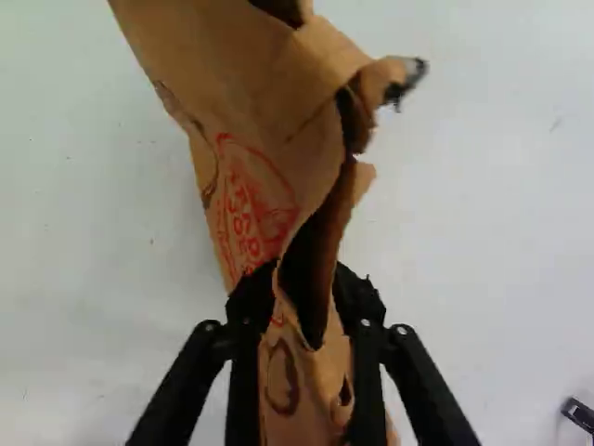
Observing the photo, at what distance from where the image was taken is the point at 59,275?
34.4cm

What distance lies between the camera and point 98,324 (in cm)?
36.3

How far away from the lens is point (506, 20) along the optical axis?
40.9 centimetres

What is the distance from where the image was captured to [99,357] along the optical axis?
1.216 ft

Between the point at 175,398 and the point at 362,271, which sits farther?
the point at 362,271

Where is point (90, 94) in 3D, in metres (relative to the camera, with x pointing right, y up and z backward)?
(-0.323, 0.207, -0.319)

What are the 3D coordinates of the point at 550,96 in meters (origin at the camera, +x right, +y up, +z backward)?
(0.522, 0.290, -0.447)

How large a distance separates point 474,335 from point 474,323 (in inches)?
1.16

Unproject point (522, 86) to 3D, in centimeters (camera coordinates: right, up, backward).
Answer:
(44.2, 29.5, -43.2)

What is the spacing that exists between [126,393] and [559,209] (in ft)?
3.169

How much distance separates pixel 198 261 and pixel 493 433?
2.688 ft

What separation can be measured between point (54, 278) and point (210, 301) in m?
0.247

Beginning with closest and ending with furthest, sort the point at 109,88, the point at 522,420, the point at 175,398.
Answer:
the point at 175,398
the point at 109,88
the point at 522,420

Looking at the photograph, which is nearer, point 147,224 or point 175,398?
point 175,398

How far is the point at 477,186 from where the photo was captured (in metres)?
0.441

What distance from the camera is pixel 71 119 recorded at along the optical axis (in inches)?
12.58

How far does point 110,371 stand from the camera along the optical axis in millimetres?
377

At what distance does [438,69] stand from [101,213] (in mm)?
628

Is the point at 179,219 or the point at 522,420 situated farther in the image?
the point at 522,420

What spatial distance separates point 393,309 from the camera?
44.4 cm

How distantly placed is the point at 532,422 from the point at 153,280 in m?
0.980

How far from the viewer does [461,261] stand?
45.6cm

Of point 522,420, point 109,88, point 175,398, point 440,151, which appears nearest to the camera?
point 175,398
